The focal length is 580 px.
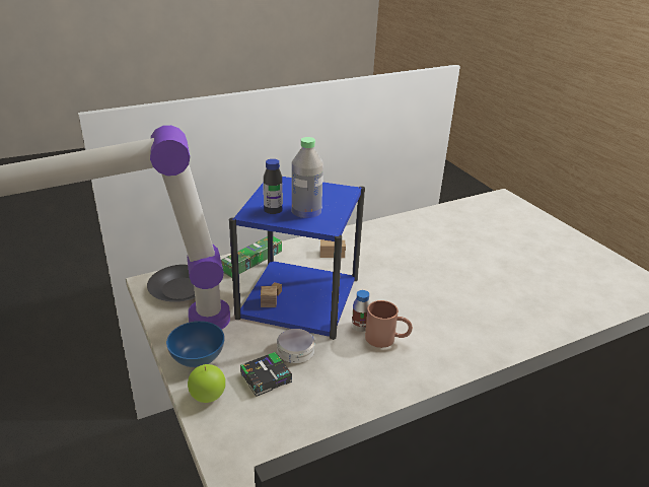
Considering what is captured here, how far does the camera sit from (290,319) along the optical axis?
4.542ft

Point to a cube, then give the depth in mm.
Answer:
(269, 296), 1401 mm

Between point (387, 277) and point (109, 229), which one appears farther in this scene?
point (109, 229)

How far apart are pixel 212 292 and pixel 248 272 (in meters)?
0.259

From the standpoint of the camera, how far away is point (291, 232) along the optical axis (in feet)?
4.060

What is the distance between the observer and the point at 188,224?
3.971 feet

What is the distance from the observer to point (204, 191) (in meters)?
1.897

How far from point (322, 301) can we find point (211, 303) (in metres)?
0.283

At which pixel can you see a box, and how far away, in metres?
(250, 256), 1.568 metres

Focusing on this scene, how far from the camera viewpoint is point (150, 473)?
2039mm

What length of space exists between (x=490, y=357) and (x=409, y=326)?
0.196 meters

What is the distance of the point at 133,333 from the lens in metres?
2.035

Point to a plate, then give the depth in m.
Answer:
(171, 284), 1.502 m

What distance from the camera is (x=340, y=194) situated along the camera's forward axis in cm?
137.9

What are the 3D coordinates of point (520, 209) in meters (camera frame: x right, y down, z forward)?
(0.645, -0.112, 1.936)

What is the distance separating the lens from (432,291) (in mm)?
1526

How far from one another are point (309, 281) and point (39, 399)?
1.467m

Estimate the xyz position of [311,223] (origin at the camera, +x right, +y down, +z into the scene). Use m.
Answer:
(-0.028, -0.043, 1.254)

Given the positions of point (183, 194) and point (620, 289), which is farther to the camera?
point (620, 289)

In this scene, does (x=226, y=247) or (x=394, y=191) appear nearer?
(x=226, y=247)
